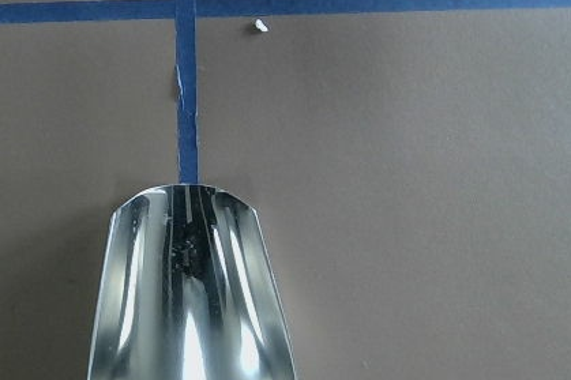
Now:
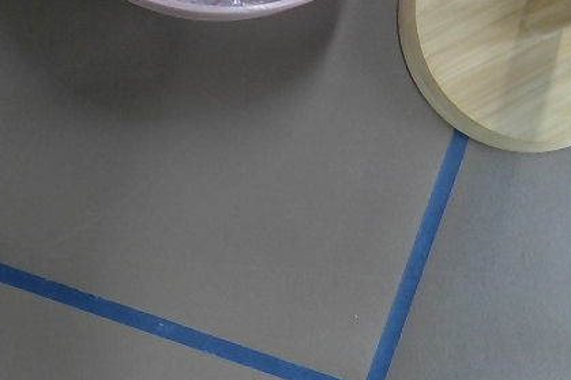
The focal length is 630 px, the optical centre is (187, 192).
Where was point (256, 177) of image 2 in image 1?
out of view
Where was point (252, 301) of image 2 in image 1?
out of view
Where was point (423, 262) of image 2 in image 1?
out of view
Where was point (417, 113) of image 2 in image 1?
out of view
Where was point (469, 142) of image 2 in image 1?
out of view
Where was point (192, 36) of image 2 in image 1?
out of view
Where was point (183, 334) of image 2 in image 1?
out of view
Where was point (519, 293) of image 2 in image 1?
out of view
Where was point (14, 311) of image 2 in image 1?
out of view
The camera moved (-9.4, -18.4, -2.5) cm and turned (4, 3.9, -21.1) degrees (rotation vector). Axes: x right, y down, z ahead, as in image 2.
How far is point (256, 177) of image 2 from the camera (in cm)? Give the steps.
Match in image 1: out of view, so can't triangulate
Depth by eye ≈ 34.9 cm
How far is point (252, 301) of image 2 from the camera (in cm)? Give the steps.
Match in image 1: out of view, so can't triangulate
Depth by eye ≈ 34.7 cm
